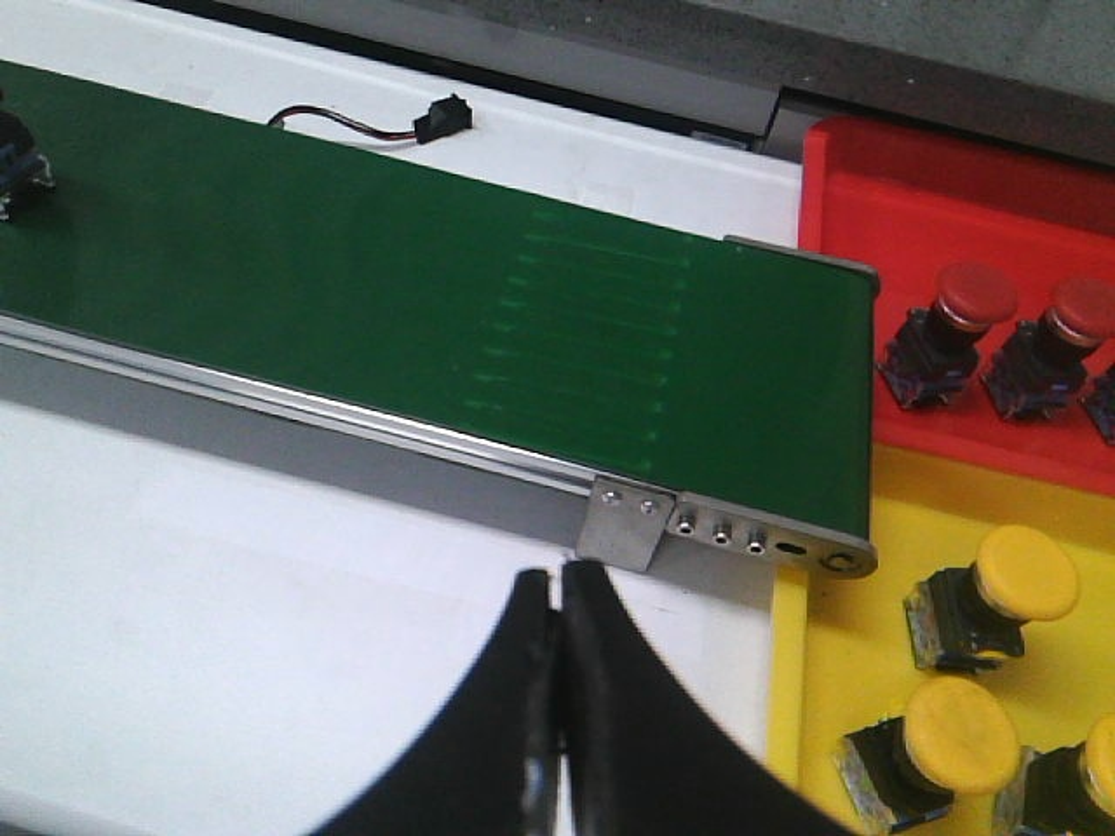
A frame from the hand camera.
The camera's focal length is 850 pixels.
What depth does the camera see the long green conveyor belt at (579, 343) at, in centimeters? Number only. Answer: 38
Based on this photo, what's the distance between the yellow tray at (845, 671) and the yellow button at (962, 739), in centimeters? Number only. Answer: 9
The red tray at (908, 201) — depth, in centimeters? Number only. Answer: 56
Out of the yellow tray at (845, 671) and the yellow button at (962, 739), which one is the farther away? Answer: yellow tray
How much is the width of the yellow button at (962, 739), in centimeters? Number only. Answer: 4
